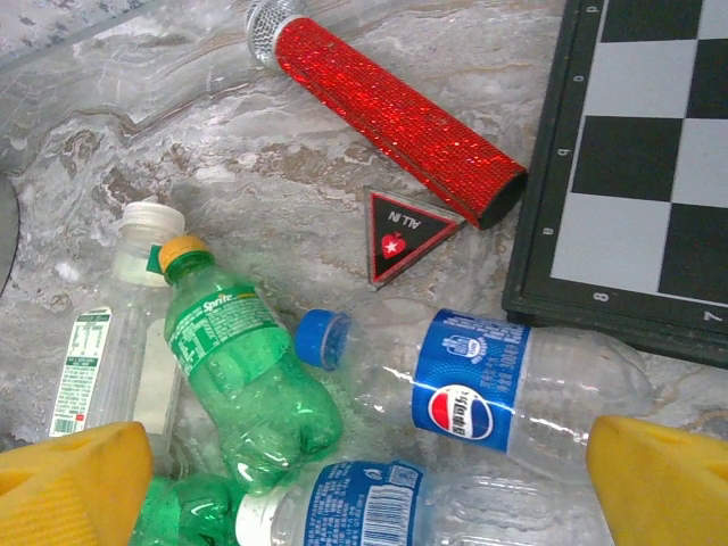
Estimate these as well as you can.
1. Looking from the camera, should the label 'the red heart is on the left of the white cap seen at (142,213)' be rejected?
yes
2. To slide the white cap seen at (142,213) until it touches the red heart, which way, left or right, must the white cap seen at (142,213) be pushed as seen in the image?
right
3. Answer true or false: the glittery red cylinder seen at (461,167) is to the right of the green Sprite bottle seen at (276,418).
true
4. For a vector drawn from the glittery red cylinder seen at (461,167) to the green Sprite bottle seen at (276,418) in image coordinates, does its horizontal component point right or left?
left
